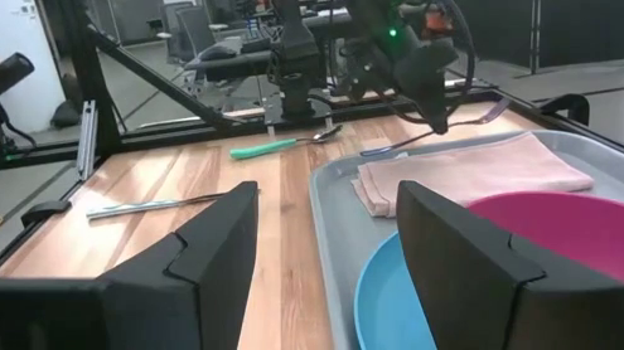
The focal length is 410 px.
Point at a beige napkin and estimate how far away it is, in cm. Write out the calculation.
Position in the image: (512, 165)
Opposite edges: (355, 189), (561, 160)
Size in the image = √((561 − 355)² + (189 − 160)²) = 208 px
Actual size ≈ 24.4 cm
Depth = focal length × actual size / size in the image = 410 × 24.4 / 208 = 48.1 cm
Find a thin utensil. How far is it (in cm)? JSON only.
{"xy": [498, 108], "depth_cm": 67.6}
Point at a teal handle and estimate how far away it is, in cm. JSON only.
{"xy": [241, 154], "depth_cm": 67.2}
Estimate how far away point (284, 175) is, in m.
0.587
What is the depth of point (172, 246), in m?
0.068
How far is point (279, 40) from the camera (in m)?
0.715
